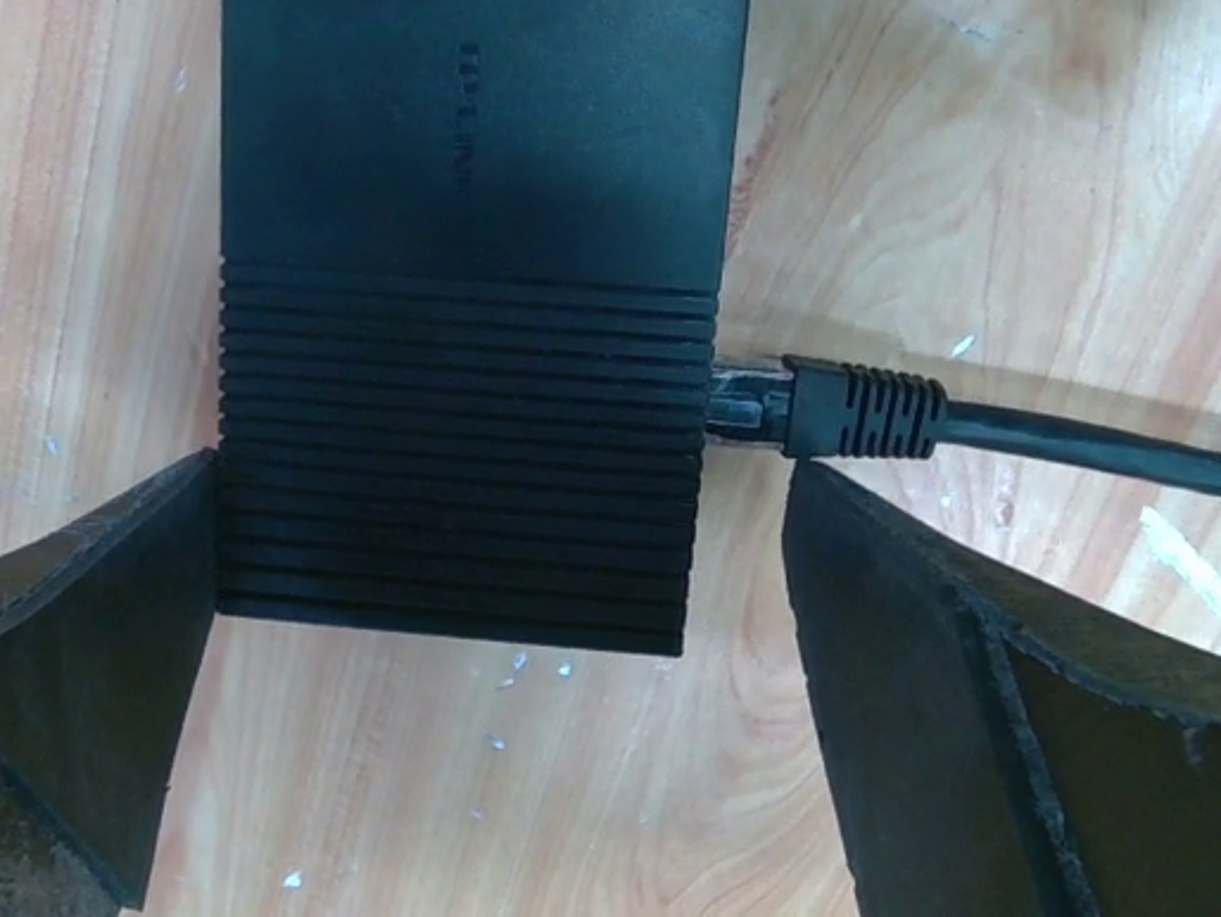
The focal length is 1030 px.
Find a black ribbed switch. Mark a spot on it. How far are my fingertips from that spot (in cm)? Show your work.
Where the fingertips would meet: at (503, 476), depth ~ 14.9 cm
Black ribbed switch: at (473, 231), depth ~ 13.0 cm
Forward = object depth - fingertip depth = 13.0 - 14.9 = -1.9 cm
Right of the fingertips ~ -0.3 cm
Down from the fingertips ~ -3.3 cm
Total distance = sqrt(forward**2 + right**2 + down**2) = sqrt((-1.9)**2 + (-0.3)**2 + (-3.3)**2) = 3.8 cm
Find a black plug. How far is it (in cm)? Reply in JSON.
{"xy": [832, 412], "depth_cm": 15.0}
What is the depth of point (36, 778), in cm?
8.6
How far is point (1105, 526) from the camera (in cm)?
15.9
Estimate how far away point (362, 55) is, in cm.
12.6
